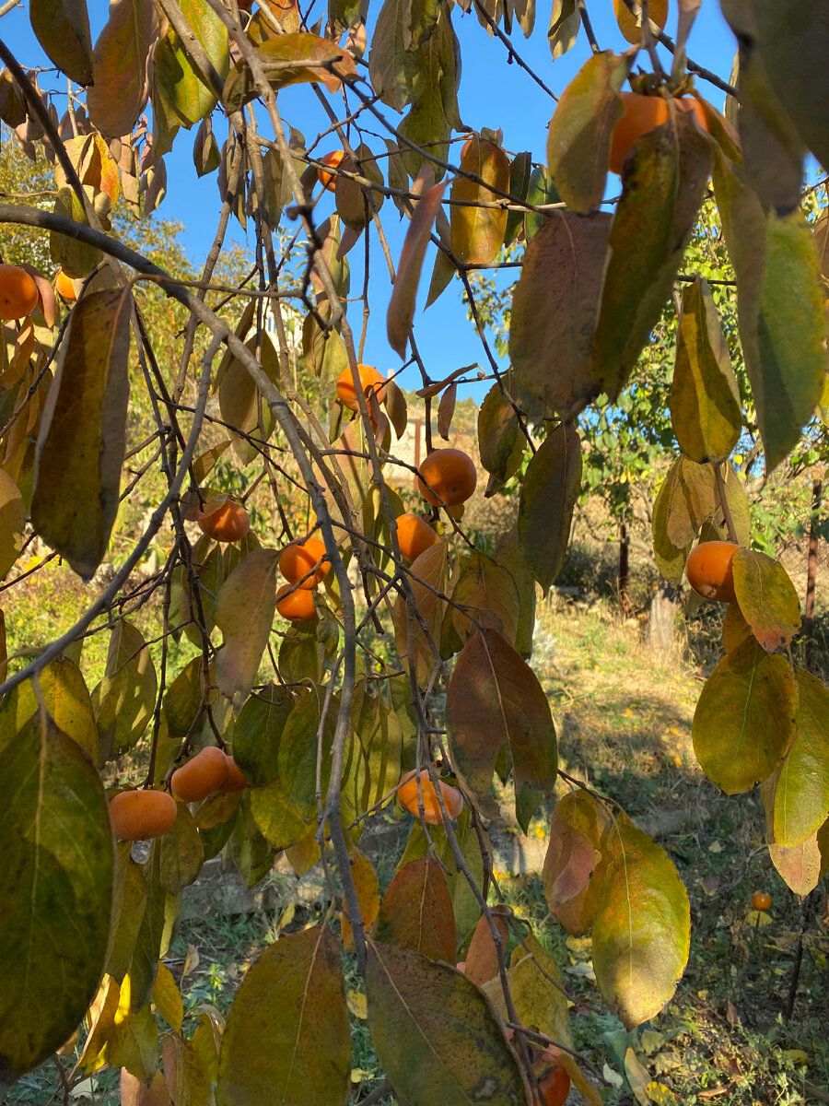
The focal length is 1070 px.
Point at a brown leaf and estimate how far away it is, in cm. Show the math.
Location: (85, 432)
Edges: (76, 571), (105, 291)
Size in pixels = sqrt((105 - 76)^2 + (571 - 291)^2) = 281 px
Actual size ≈ 15.6 cm
Distance from the camera = focal length * actual size / size in pixels = 1070 * 15.6 / 281 = 59.4 cm
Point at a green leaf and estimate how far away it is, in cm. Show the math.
Location: (648, 241)
Edges: (604, 392), (686, 112)
Size in pixels = sqrt((686 - 604)^2 + (392 - 112)^2) = 292 px
Actual size ≈ 13.5 cm
Distance from the camera = focal length * actual size / size in pixels = 1070 * 13.5 / 292 = 49.5 cm
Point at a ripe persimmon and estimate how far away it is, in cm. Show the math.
Location: (646, 122)
Edges: (610, 143), (692, 96)
Size in pixels = sqrt((692 - 610)^2 + (143 - 96)^2) = 95 px
Actual size ≈ 4.8 cm
Distance from the camera = focal length * actual size / size in pixels = 1070 * 4.8 / 95 = 54.1 cm
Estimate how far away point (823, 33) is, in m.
0.438
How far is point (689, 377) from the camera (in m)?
0.742
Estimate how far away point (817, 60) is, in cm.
43.8
